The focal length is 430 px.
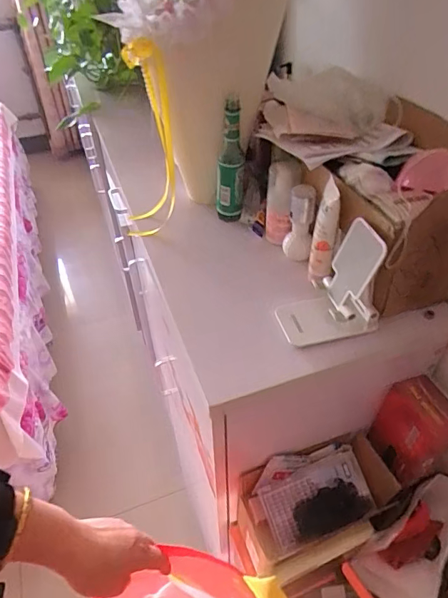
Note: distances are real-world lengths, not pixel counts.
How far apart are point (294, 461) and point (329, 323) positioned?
213 millimetres

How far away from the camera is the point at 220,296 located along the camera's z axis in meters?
0.791

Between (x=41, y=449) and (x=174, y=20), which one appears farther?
(x=41, y=449)

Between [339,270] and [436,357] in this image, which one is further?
[436,357]

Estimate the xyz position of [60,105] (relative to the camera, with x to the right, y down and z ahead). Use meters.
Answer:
(-0.953, -1.128, 2.503)

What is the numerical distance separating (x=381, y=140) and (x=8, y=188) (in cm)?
153.5

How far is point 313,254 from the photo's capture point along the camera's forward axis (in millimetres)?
543

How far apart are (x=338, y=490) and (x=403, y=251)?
325mm

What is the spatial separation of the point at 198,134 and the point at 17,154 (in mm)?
1700

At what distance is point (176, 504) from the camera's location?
124.6 cm

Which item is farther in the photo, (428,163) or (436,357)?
(436,357)

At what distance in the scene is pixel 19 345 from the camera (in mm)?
1168

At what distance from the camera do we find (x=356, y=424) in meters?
0.601

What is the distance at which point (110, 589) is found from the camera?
16.13 inches

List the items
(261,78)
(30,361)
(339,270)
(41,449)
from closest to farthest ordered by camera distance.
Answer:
(339,270)
(261,78)
(41,449)
(30,361)

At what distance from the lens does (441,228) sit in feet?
1.410

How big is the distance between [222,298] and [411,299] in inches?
14.42

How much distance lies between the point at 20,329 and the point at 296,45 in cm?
100.9

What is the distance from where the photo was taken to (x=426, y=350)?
531mm

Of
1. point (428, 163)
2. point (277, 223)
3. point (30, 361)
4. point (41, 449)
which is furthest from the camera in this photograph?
point (30, 361)

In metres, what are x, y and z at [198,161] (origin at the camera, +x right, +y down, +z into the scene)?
(-0.060, -0.326, 1.016)

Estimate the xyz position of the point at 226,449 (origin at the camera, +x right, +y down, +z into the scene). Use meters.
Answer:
(0.003, 0.178, 0.508)

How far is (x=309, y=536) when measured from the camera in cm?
53.9
